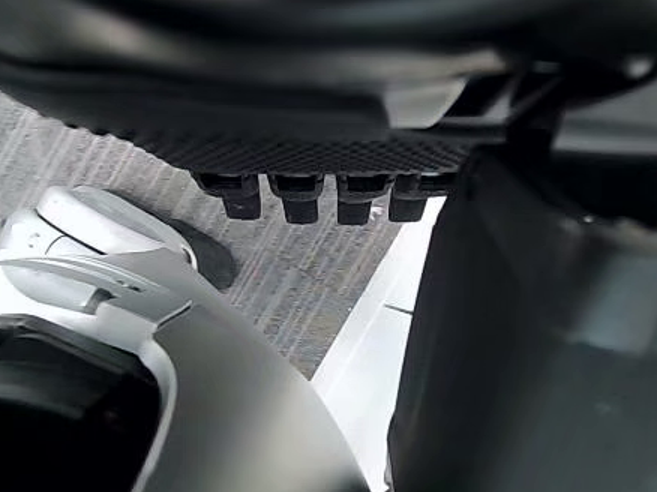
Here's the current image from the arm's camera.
Between pixel 215,297 and pixel 545,438, the object deeper in the scene is pixel 215,297.
Of pixel 351,287 and pixel 423,422, the more distant from the viewpoint is pixel 351,287.
In camera coordinates, pixel 324,357 has a depth of 63.1 centimetres.
The depth at pixel 149,48 is 5.4 centimetres.
